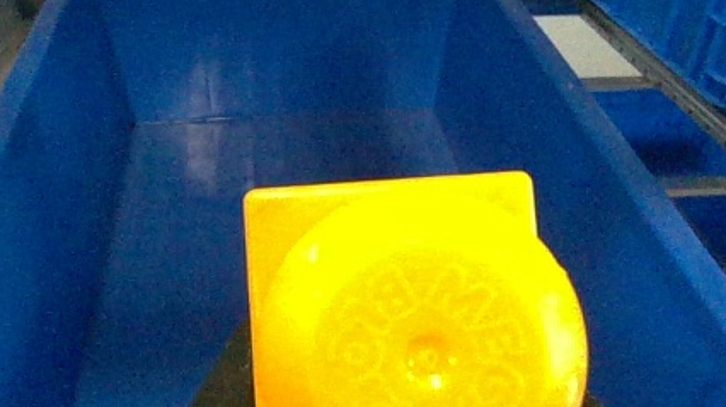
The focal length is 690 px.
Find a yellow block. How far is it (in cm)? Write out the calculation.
Pixel: (421, 334)
Edge pixels: (256, 394), (585, 376)
Size in the image = sqrt((585 - 256)**2 + (394 - 376)**2) = 329 px
Real size ~ 3.2 cm
Distance = focal length * real size / size in the image = 690 * 3.2 / 329 = 6.7 cm
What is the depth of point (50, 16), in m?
0.502
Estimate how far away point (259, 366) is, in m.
0.068
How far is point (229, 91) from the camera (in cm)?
67.5
